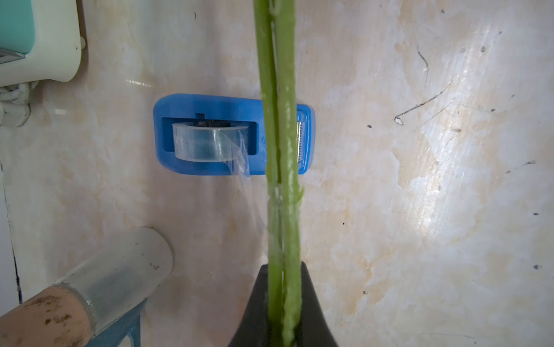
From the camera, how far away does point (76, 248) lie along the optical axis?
253mm

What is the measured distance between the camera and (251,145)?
0.143m

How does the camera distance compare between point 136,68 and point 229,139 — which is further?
point 136,68

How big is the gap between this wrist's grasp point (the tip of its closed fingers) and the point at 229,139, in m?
0.081

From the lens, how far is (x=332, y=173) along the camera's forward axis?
0.551 feet

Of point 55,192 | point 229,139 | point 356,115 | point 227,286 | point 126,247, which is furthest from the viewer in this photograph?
point 55,192

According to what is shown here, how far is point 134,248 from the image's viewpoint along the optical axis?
187 millimetres

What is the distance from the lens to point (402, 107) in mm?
149

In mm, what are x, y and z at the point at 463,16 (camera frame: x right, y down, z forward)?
(126, -96, 132)

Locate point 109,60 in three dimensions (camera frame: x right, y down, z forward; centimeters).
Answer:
(-17.3, -10.1, 19.7)

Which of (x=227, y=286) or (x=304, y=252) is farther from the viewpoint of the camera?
(x=227, y=286)

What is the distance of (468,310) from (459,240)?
6.0 centimetres

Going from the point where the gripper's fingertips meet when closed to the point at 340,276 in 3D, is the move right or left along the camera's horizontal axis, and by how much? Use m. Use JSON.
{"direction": "right", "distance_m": 0.057}

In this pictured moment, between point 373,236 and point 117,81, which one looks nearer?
point 373,236

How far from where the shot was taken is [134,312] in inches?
8.54

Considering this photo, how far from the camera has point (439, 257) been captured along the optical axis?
0.160 metres

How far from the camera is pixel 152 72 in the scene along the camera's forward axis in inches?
7.44

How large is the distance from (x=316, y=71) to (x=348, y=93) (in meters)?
0.030

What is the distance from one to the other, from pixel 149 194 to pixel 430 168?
0.271 metres

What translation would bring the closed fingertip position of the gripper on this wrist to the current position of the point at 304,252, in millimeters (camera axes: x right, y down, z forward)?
(24, 26, 90)

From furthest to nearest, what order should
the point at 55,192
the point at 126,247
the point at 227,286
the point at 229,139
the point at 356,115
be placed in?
the point at 55,192 > the point at 227,286 > the point at 126,247 > the point at 356,115 > the point at 229,139

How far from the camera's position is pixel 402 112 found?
0.149 meters

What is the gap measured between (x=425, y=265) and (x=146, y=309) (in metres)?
0.314

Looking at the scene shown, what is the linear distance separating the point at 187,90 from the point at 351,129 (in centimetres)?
15.3

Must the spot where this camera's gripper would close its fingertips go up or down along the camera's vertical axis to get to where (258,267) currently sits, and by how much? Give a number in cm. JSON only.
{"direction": "down", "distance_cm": 4.6}

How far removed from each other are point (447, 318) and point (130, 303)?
0.916 ft

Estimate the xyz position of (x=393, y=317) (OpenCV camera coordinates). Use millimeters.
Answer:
(104, 129, 177)
